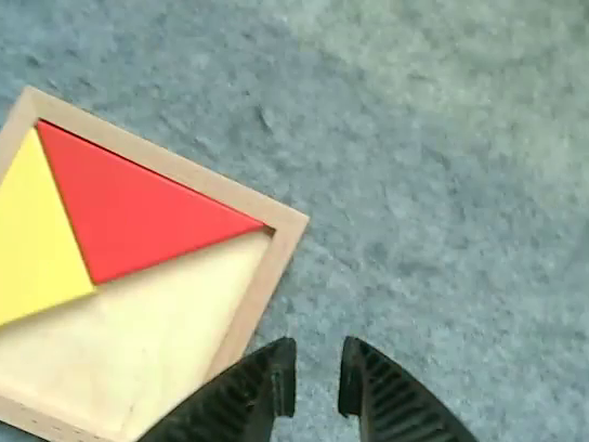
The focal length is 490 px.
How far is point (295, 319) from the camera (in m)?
0.200
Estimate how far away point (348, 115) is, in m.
0.204
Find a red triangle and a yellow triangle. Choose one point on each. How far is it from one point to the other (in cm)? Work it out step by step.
Red triangle: pixel (135, 219), depth ~ 18.7 cm
Yellow triangle: pixel (27, 268), depth ~ 18.3 cm
Gap in the image plane ~ 4.3 cm
Depth gap = 18.7 - 18.3 = 0.4 cm
Straight-line distance = sqrt(gap in the image plane**2 + depth gap**2) = sqrt(4.3**2 + 0.4**2) = 4.3 cm
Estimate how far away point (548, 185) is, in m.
0.210
